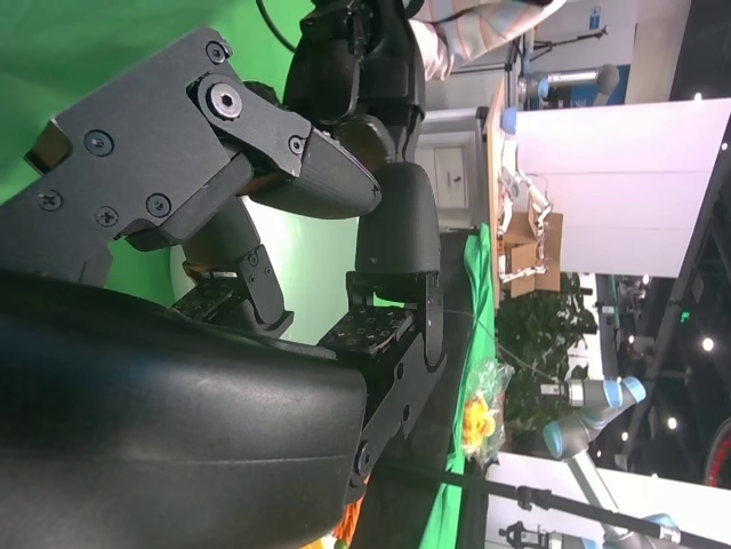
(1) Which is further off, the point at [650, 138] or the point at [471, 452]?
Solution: the point at [650, 138]
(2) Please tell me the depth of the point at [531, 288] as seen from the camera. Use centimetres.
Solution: 243 centimetres
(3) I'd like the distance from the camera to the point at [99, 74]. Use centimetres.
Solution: 27 centimetres
